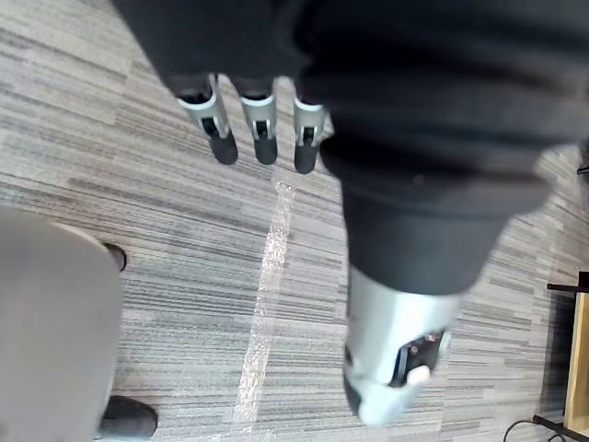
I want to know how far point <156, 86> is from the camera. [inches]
20.3 inches
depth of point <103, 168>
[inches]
18.9 inches
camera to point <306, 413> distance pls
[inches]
24.5 inches
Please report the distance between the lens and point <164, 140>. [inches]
20.3 inches
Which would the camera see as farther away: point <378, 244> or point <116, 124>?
Point <116, 124>
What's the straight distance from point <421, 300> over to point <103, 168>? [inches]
22.2 inches
